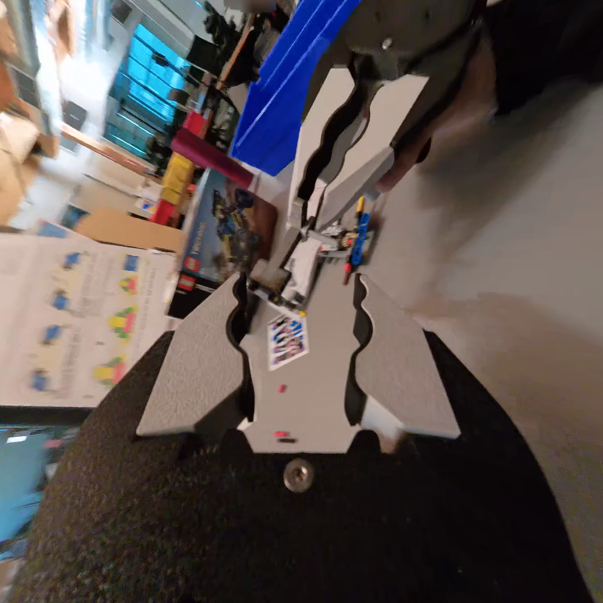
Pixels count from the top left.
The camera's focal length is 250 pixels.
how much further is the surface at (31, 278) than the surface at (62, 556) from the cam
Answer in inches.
15.5 inches
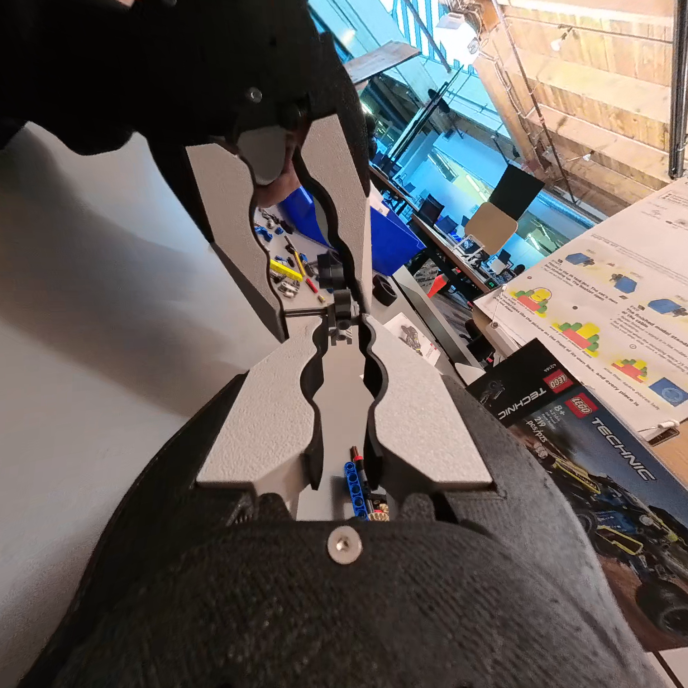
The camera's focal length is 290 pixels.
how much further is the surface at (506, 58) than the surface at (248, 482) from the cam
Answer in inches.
172.7 inches
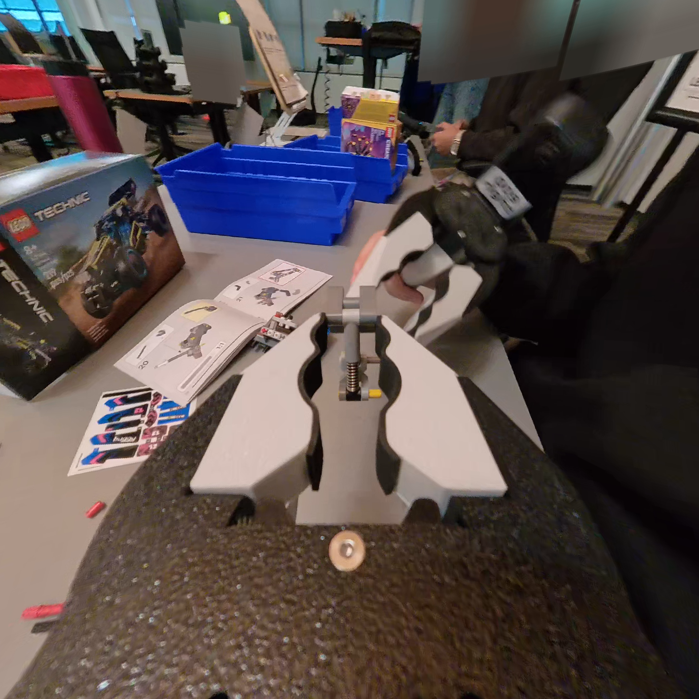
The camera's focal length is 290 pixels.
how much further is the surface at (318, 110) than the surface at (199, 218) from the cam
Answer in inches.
176.9 inches
